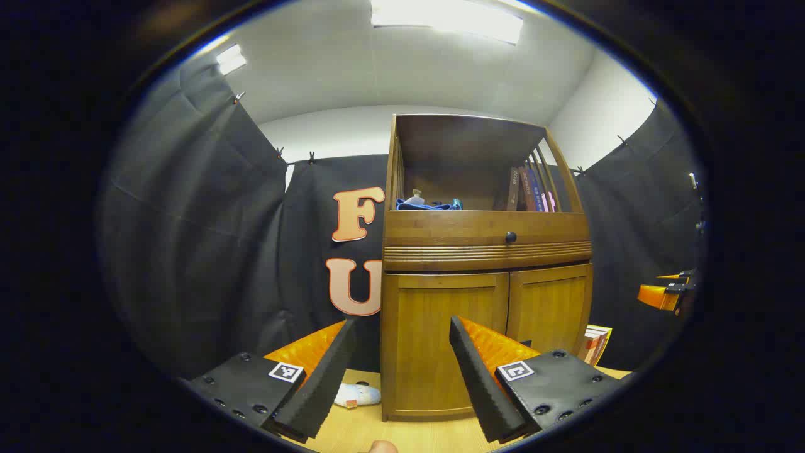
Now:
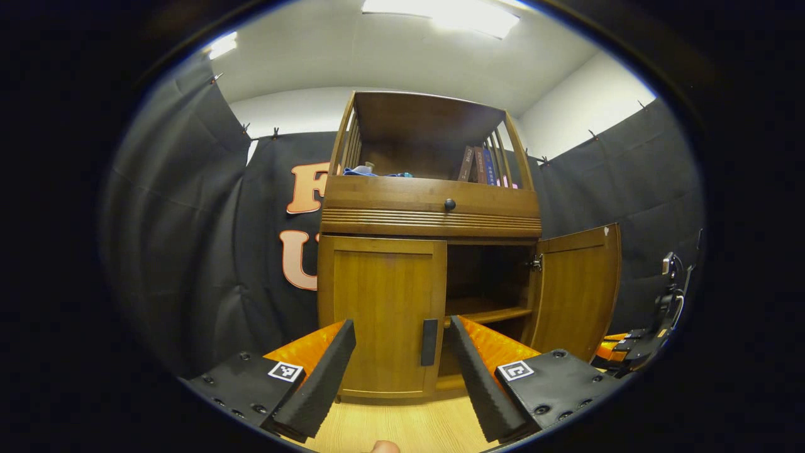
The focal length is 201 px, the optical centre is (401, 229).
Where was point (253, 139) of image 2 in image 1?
[289, 164]
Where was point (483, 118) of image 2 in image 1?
[524, 137]
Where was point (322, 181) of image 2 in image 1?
[367, 208]
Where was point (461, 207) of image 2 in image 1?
[520, 238]
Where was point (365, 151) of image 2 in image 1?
[409, 177]
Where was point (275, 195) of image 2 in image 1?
[318, 222]
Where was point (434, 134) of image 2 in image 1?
[477, 155]
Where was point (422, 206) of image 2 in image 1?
[484, 240]
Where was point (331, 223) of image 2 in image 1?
[394, 261]
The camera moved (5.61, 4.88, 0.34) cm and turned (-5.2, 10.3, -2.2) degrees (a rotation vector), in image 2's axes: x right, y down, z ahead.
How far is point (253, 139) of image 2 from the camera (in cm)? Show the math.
In image 1: (289, 164)
Lens distortion: too large to triangulate
Depth ≈ 87.6 cm
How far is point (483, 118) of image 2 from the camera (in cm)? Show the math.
In image 1: (524, 137)
Lens distortion: too large to triangulate
Depth ≈ 64.6 cm
